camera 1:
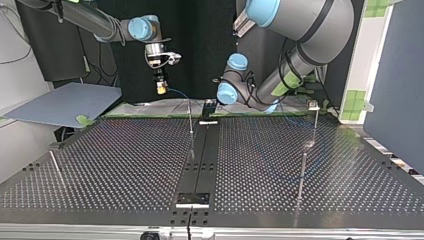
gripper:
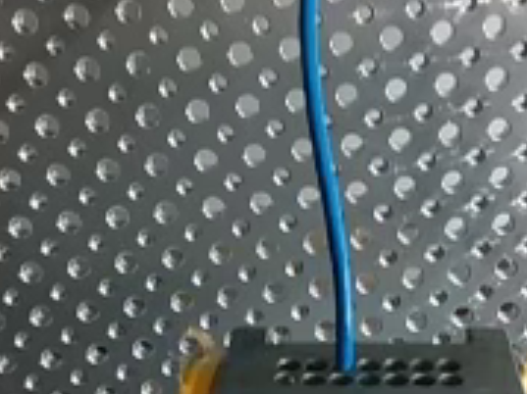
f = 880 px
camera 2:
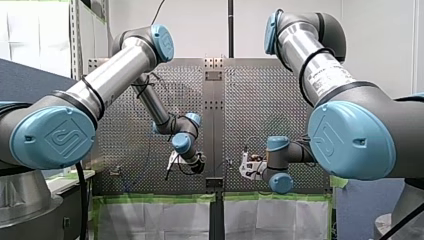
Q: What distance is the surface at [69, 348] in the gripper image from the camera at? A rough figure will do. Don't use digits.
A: Thirty-nine centimetres.
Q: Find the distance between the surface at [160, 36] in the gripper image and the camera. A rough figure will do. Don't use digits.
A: Thirty-six centimetres.
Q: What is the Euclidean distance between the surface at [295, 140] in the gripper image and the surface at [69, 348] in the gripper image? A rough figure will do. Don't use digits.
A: Fourteen centimetres.
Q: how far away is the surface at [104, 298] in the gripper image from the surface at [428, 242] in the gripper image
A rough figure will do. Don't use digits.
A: Fourteen centimetres.
